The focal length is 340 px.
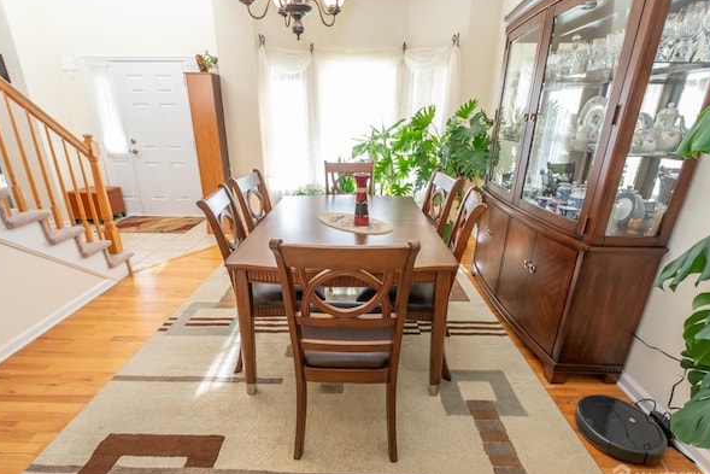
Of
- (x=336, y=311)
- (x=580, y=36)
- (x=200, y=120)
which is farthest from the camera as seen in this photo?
(x=200, y=120)

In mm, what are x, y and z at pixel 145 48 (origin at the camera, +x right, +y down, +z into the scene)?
(-2569, -2297, 4189)

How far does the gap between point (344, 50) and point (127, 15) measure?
267 cm

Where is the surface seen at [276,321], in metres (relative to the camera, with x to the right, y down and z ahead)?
(-0.54, 0.59, 2.33)

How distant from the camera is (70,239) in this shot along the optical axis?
2.42 metres

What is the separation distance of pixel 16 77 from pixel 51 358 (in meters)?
3.67

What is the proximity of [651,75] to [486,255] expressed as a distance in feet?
4.91

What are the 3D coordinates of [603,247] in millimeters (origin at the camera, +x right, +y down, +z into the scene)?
(1138, 52, 1551)

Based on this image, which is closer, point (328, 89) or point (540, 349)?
point (540, 349)

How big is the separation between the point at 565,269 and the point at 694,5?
1.16 meters

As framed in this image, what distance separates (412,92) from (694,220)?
3.01 metres

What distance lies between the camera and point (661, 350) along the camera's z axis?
1.56 m

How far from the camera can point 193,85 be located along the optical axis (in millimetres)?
3506

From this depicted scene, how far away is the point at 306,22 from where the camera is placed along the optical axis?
3.83m

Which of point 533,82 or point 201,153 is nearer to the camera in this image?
point 533,82

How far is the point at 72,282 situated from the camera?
2.44 meters

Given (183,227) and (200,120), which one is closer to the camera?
(200,120)

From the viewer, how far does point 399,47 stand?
3.80m

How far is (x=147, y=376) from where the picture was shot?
70.8 inches

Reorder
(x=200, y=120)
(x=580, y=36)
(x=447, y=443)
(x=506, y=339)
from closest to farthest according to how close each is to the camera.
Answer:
(x=447, y=443) < (x=580, y=36) < (x=506, y=339) < (x=200, y=120)

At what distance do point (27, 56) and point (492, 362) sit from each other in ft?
18.4

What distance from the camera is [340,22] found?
3806 mm

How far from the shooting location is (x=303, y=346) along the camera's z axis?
4.10 ft
